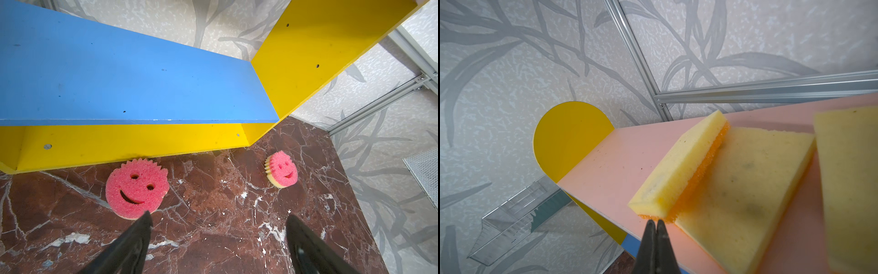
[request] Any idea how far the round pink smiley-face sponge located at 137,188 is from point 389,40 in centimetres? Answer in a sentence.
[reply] It's about 81.9cm.
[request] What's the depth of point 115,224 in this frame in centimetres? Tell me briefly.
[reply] Approximately 27.0cm.
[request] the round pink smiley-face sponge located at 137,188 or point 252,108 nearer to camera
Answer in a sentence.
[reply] The round pink smiley-face sponge located at 137,188 is closer to the camera.
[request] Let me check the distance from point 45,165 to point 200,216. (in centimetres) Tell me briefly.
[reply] Straight line: 29.0cm.
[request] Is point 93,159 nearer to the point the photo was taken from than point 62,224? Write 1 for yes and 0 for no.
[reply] 0
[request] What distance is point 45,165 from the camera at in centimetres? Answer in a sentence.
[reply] It's 25.7cm away.
